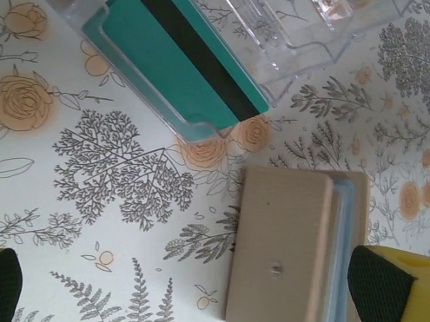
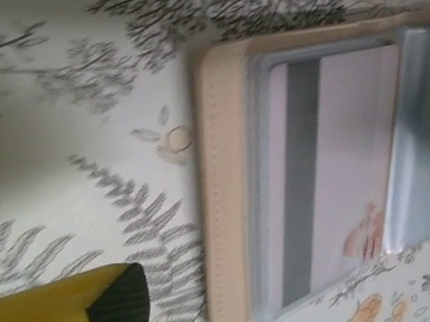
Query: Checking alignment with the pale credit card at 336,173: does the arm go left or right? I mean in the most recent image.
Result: right
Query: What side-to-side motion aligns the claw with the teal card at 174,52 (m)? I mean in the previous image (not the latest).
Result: 0.003 meters left
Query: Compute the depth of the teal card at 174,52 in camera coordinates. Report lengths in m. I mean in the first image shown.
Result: about 0.164 meters
